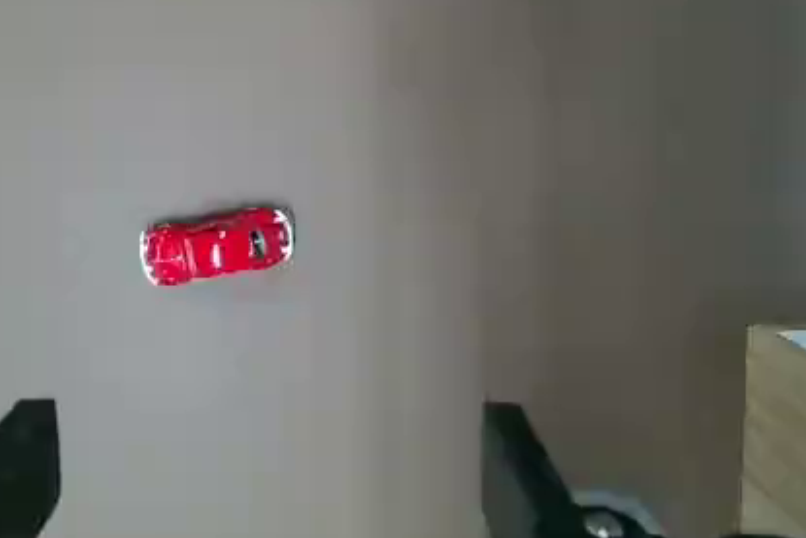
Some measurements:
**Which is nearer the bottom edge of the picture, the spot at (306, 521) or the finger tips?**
The spot at (306, 521) is nearer the bottom of the picture than the finger tips.

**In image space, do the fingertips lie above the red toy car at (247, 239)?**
No.

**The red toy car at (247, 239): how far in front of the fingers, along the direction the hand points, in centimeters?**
Counting only the direction the gripper points, the red toy car at (247, 239) is ahead of the jaw tips by 40.4 cm.

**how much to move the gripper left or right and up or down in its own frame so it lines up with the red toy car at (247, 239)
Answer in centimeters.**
The alignment correction needed for the red toy car at (247, 239) in the gripper's own frame is 4.8 cm left and 5.2 cm down.

